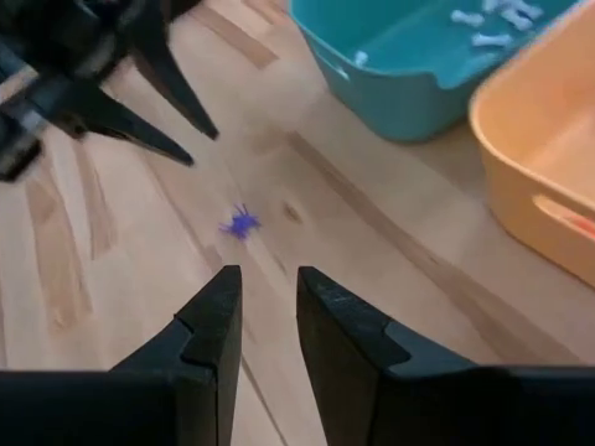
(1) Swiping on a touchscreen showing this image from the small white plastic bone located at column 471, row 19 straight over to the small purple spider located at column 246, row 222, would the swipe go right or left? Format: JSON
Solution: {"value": "left"}
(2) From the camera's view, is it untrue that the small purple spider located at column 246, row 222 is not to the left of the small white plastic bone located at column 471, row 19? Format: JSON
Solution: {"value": "yes"}
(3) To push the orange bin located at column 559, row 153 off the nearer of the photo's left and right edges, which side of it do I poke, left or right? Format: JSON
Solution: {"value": "left"}
